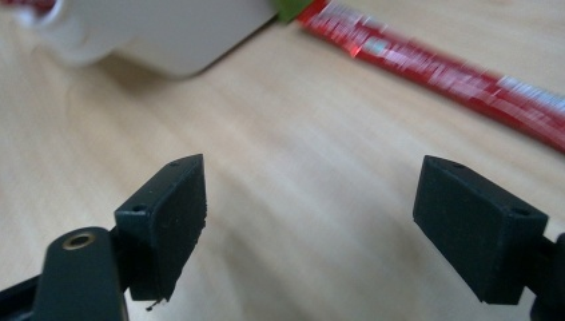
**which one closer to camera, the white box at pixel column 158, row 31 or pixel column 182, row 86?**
the white box at pixel column 158, row 31

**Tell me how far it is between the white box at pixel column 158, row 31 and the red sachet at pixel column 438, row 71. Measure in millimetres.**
about 135 mm

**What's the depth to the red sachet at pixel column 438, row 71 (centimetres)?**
about 14.0 cm

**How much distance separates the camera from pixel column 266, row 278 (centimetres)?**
about 10.6 cm

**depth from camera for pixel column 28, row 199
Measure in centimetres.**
about 13.1 cm

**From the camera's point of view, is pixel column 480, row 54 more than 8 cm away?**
yes

